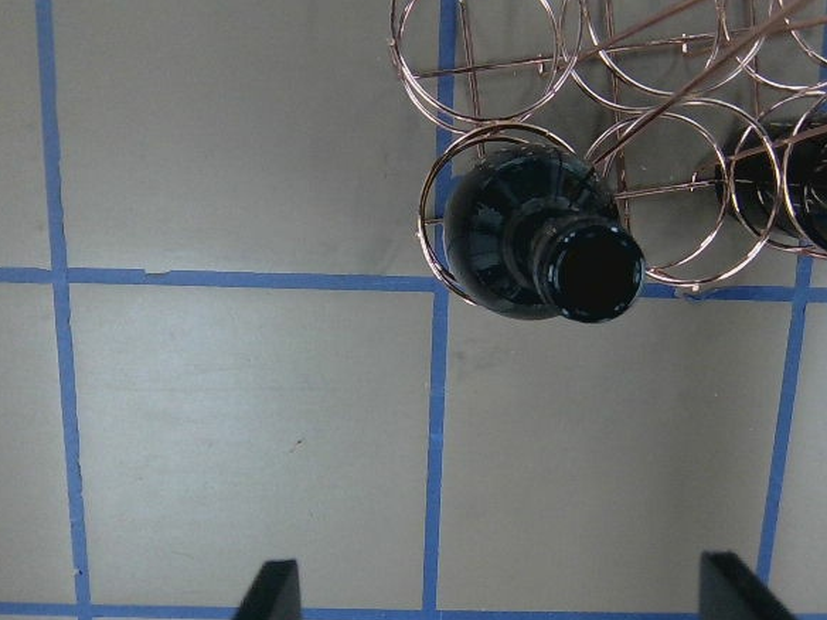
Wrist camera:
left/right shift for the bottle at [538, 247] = 0.6 in right.
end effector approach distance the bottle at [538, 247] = 1.4 in.
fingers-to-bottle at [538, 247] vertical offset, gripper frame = 3.1 in up.
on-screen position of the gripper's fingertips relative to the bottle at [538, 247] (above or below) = Below.
